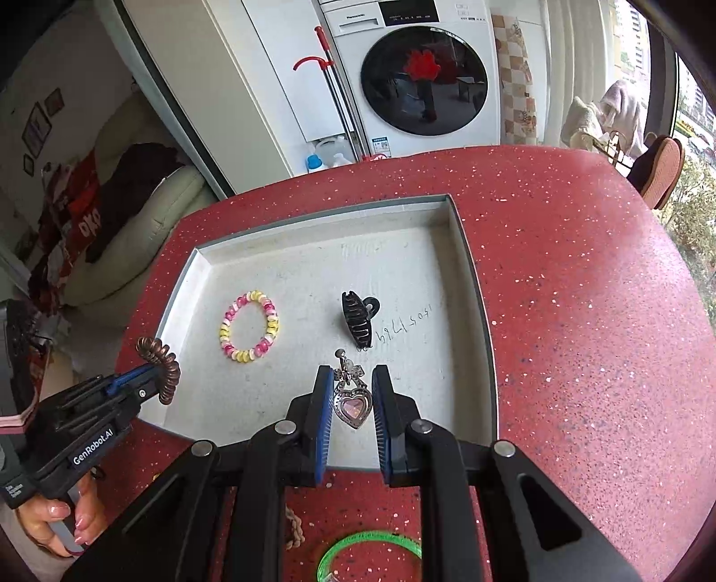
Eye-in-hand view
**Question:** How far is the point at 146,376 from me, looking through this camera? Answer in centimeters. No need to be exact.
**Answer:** 15

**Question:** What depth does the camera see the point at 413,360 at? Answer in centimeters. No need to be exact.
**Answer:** 18

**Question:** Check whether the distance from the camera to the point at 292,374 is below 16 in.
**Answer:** Yes.

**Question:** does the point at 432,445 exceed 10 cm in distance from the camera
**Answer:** No.

